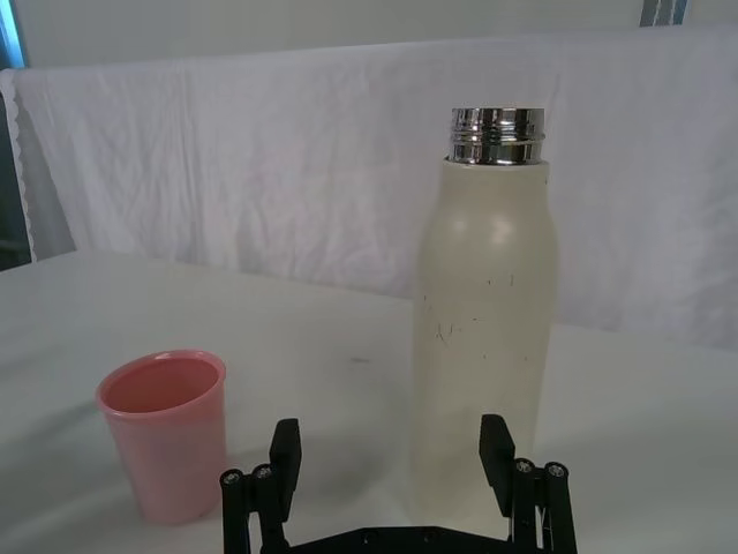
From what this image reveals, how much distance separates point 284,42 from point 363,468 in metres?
0.695

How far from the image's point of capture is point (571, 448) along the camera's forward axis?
0.323m

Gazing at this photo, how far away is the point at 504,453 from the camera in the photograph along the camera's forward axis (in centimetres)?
15.2

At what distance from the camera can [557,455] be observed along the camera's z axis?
1.039 feet

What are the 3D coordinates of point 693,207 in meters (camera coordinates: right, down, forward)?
(0.343, -0.082, 0.481)

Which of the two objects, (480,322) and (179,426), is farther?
(179,426)

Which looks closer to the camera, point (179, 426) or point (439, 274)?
point (439, 274)

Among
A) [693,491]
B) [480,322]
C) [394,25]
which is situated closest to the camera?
[480,322]

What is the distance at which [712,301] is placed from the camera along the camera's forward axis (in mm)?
502

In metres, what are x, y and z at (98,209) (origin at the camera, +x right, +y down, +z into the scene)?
(-0.516, -0.140, 0.848)

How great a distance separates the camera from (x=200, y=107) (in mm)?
689

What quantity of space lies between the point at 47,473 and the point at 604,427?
400 mm

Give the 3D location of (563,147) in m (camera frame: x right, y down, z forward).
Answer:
(0.215, -0.155, 0.511)

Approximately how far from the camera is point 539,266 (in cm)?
19.6

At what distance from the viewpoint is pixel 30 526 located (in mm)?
265

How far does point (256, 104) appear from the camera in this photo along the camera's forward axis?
650 mm

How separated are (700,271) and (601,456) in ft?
0.997

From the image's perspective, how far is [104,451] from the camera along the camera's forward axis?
325 millimetres

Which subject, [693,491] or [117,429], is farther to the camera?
[693,491]

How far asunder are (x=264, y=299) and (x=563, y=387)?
370 mm

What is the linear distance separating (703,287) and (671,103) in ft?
0.668

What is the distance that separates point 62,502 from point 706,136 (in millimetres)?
630

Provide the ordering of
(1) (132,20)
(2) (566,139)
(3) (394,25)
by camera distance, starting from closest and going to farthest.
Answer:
(2) (566,139) < (3) (394,25) < (1) (132,20)
